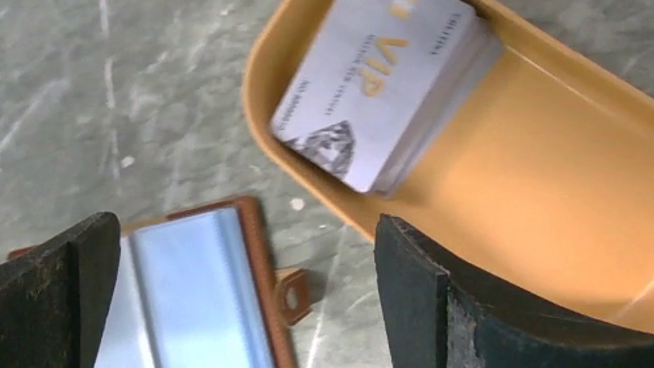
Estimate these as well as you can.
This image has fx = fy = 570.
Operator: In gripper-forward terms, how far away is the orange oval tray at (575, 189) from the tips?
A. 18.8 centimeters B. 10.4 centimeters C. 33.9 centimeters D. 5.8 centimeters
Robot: D.
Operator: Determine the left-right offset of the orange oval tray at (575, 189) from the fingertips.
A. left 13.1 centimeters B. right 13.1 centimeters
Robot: B.
